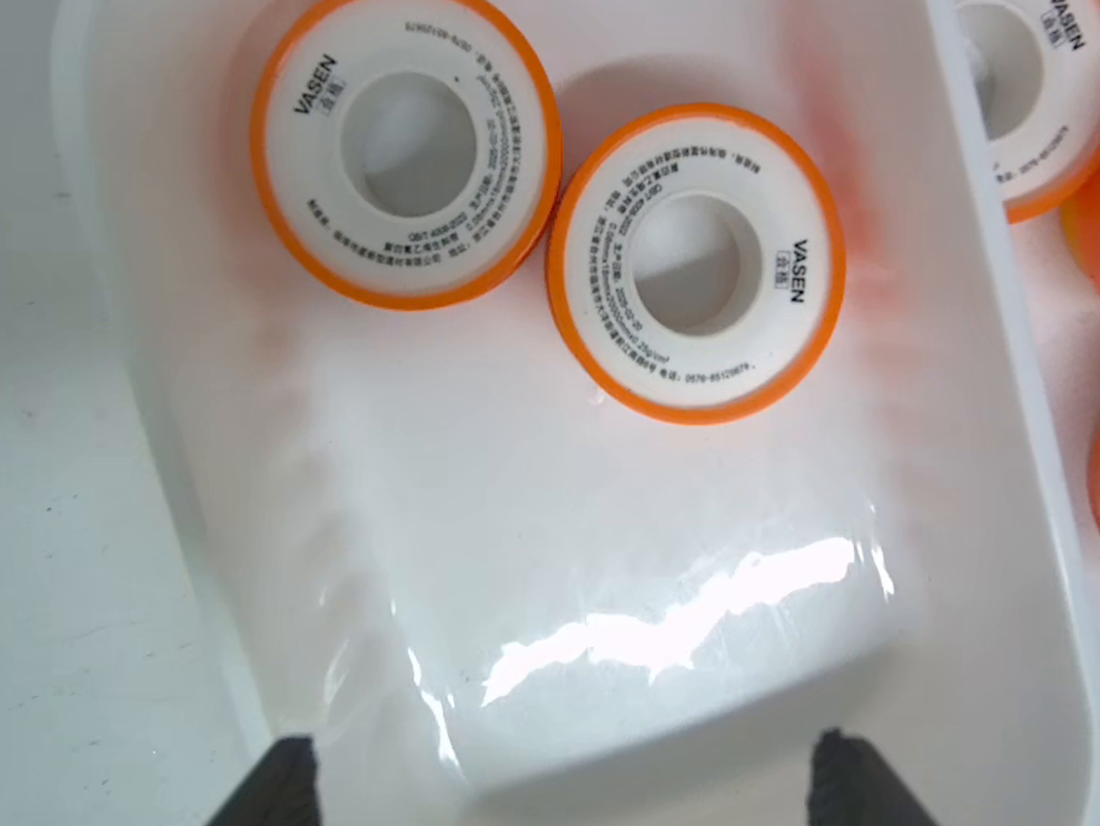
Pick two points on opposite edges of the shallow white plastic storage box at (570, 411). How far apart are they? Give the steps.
True span ≈ 16.4 cm
Edges: (174, 513), (1023, 296)
Span in pixels = sqrt((1023 - 174)^2 + (513 - 296)^2) = 876 px
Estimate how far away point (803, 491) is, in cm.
22.4
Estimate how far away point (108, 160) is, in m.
0.150
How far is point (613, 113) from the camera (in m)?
0.213
